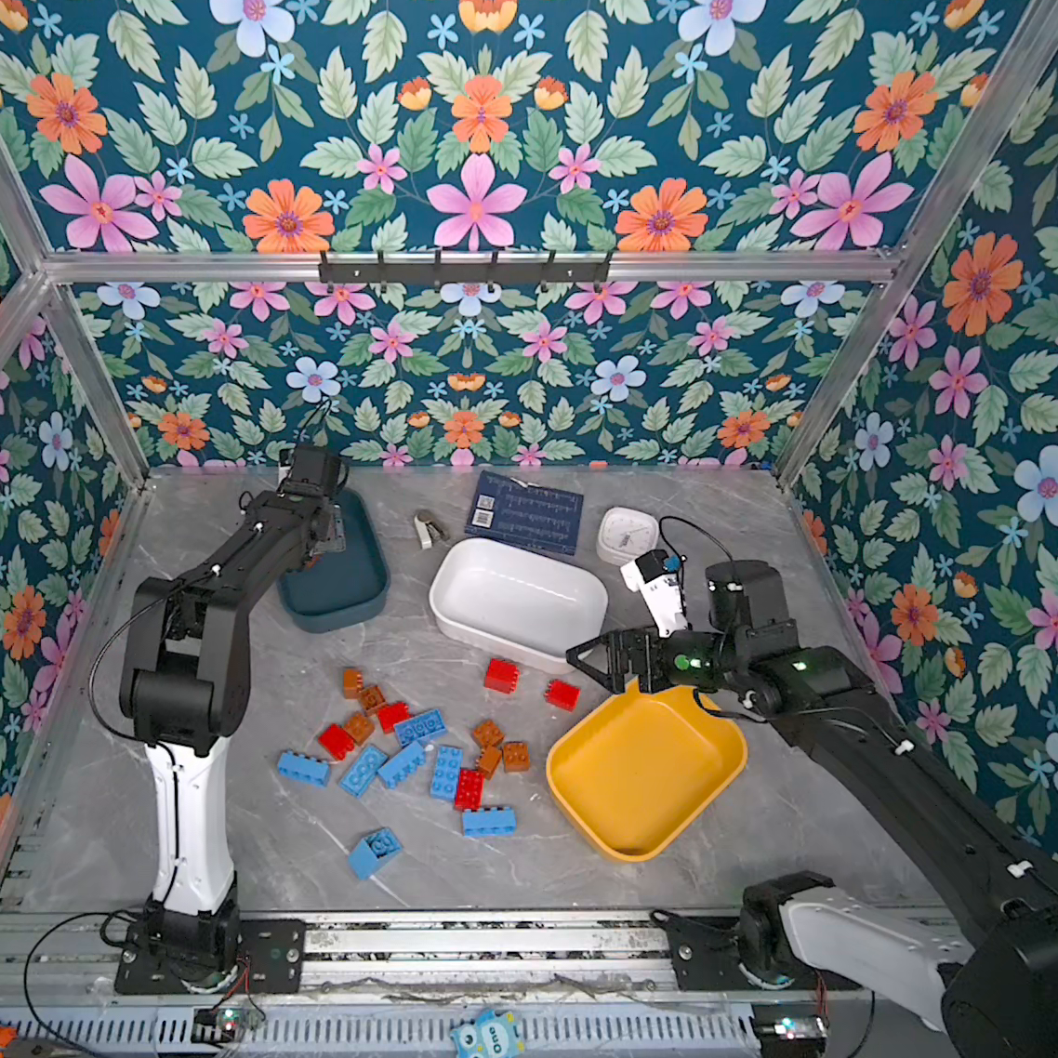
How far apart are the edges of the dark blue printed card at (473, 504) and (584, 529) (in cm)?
19.0
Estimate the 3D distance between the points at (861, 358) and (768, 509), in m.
0.272
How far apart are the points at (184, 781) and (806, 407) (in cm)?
110.4
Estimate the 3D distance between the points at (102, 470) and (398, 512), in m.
0.514
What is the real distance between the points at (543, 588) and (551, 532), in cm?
12.1
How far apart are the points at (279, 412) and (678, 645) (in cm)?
76.4
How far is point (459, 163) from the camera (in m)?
0.851
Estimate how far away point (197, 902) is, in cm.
63.4
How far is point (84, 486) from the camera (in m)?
1.105
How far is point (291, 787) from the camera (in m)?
0.874
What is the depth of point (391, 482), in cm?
121.1
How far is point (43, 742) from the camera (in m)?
0.965
